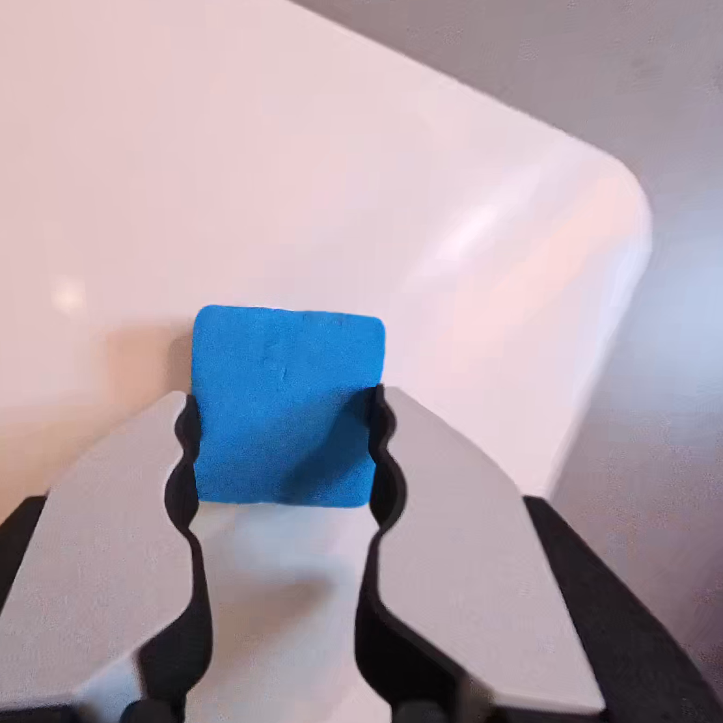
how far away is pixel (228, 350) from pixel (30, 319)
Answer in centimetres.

6.1 cm

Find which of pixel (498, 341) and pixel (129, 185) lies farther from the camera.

Pixel (498, 341)

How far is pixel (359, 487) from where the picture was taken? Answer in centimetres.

13.6 cm

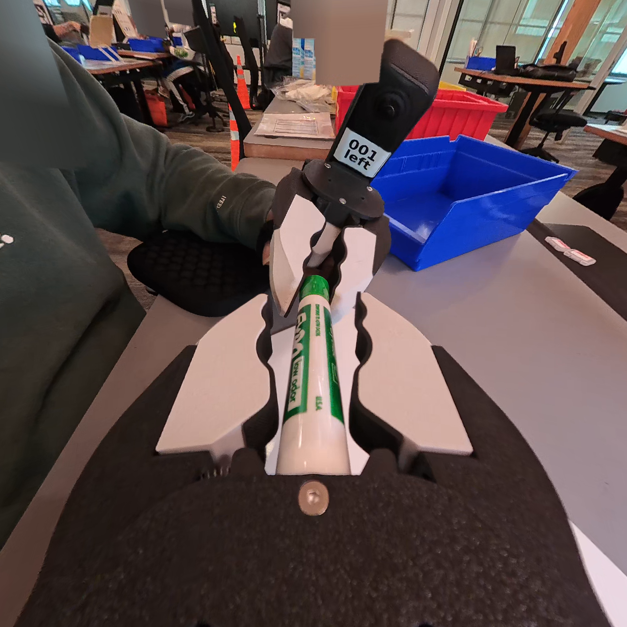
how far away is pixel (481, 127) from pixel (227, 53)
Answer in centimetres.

435.9 cm

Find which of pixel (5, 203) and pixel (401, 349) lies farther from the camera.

Pixel (5, 203)

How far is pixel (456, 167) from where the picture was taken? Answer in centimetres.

52.2 cm

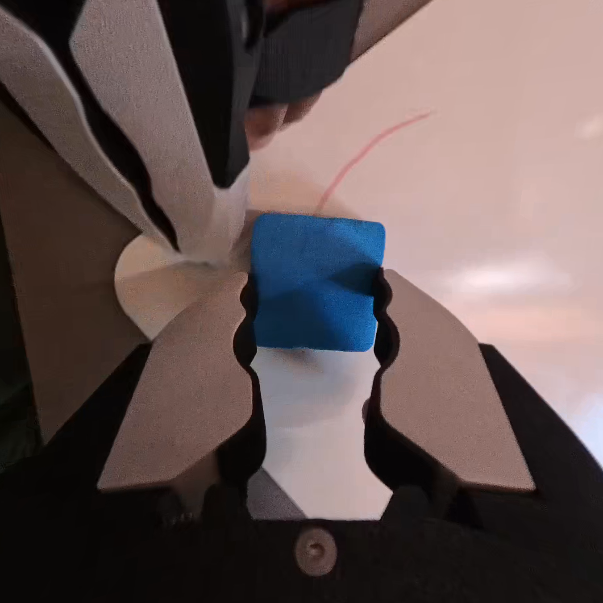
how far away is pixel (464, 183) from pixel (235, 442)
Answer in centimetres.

13.9 cm

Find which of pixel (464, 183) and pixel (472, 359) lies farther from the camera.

Pixel (464, 183)

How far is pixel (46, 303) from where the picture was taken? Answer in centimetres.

15.6 cm

